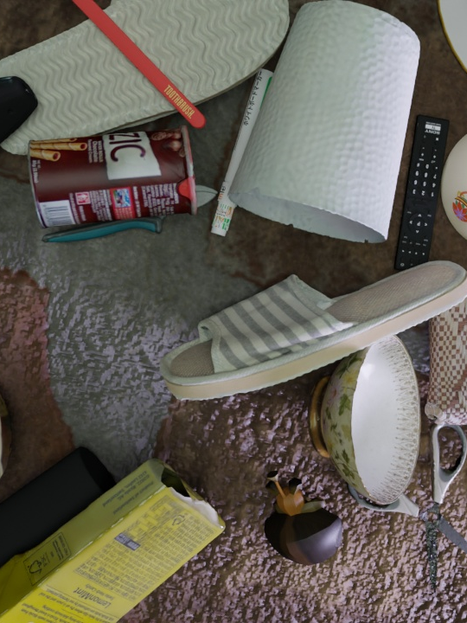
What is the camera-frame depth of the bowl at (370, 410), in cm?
68.5
